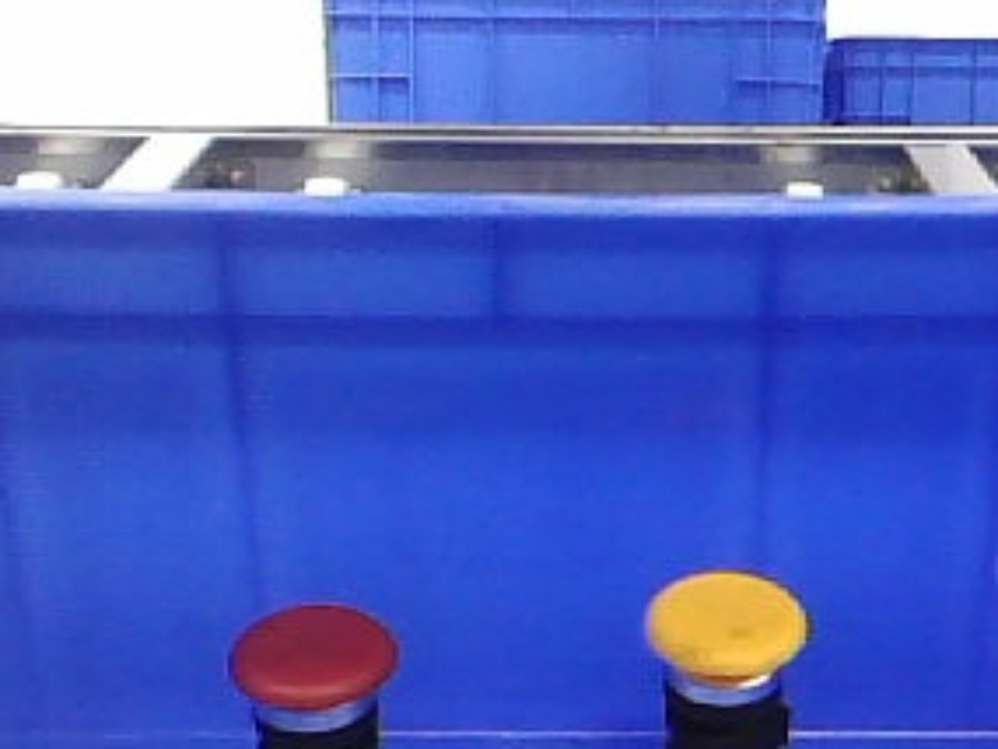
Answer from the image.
The distance from the camera to the yellow button at (x=726, y=624) is 40.8 cm.
The breadth of the red button at (x=313, y=659) is about 3.8 cm.
Along the camera's viewing axis, the red button at (x=313, y=659) is 40.3 cm out.
